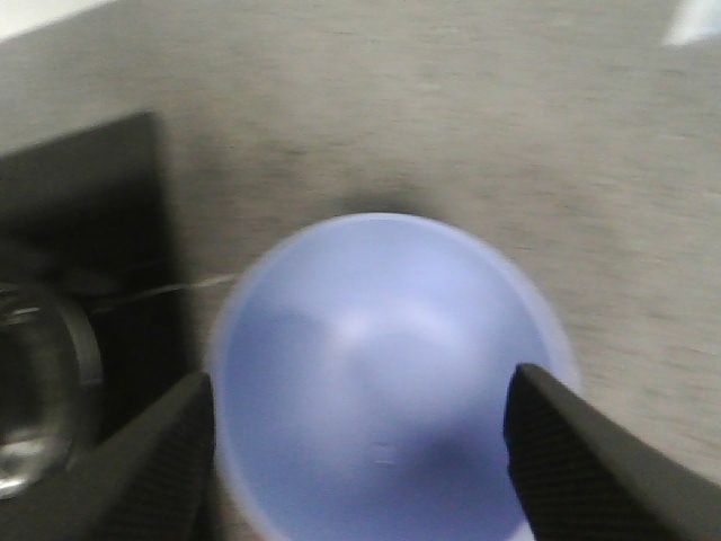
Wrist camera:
the blue bowl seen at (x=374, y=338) offset from gripper (L/R) (cm; positive means right): 0.7
